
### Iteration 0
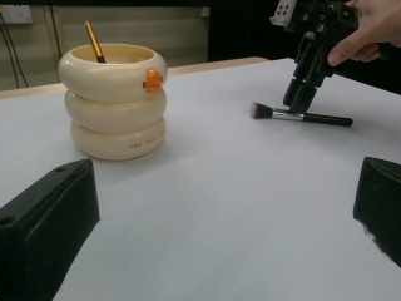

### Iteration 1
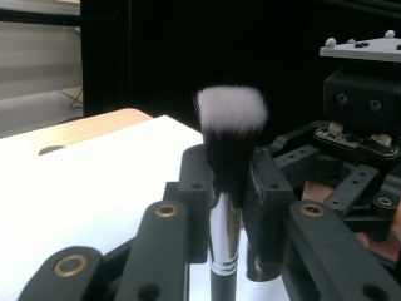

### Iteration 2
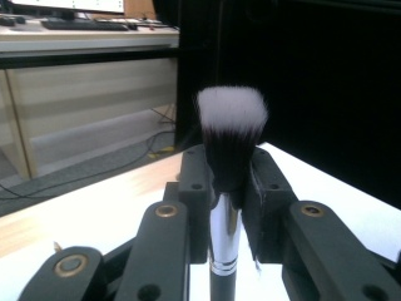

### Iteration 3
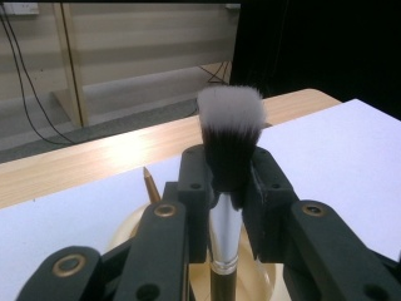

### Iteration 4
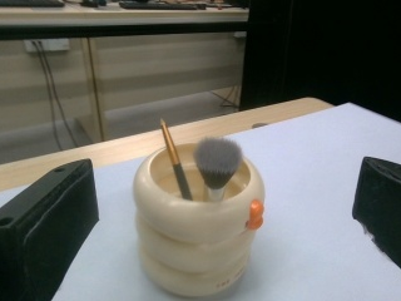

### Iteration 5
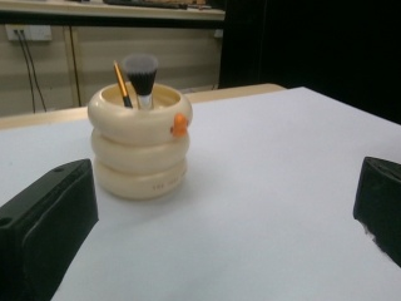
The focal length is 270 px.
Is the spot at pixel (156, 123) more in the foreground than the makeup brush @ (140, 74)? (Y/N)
N
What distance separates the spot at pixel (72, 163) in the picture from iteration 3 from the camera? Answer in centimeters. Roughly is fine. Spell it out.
Thirty-four centimetres
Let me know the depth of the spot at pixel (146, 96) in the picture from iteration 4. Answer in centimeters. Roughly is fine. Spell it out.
One hundred sixty centimetres
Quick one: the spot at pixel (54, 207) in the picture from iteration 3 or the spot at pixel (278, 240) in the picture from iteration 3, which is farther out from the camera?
The spot at pixel (54, 207) in the picture from iteration 3
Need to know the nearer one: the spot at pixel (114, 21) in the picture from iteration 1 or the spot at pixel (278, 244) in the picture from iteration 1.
The spot at pixel (278, 244) in the picture from iteration 1
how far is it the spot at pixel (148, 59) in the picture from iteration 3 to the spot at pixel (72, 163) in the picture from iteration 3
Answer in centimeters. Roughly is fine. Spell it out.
One hundred twenty-eight centimetres
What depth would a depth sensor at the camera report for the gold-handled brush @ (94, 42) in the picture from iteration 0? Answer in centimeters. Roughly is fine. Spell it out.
Twenty-eight centimetres
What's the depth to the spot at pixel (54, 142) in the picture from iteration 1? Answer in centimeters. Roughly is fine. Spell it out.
Forty-six centimetres
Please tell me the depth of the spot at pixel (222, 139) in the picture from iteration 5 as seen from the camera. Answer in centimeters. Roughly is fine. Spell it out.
Forty-two centimetres
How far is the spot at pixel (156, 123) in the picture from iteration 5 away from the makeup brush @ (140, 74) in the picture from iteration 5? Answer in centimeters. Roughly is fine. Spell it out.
Five centimetres
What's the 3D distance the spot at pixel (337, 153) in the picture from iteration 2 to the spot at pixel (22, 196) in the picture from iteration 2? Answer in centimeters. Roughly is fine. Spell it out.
One hundred fifty-one centimetres
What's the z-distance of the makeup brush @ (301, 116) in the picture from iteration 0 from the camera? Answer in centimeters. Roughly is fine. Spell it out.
Thirty-nine centimetres
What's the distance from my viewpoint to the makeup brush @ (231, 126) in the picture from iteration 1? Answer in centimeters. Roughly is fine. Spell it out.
Eight centimetres
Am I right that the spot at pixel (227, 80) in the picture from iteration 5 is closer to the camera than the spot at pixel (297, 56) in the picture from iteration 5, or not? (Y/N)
N
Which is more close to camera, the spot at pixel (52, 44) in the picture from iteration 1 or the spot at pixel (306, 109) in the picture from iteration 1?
The spot at pixel (306, 109) in the picture from iteration 1
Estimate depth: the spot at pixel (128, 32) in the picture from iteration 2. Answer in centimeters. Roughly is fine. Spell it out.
One hundred fifty-four centimetres
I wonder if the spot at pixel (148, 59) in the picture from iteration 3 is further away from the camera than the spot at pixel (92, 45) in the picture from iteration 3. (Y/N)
Y
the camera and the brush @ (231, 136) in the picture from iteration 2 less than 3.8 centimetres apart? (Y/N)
N
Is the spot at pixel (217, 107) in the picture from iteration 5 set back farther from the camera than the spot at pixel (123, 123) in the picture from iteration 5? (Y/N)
Y
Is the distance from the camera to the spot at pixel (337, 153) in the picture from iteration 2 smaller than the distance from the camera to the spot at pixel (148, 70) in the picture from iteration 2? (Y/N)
Y
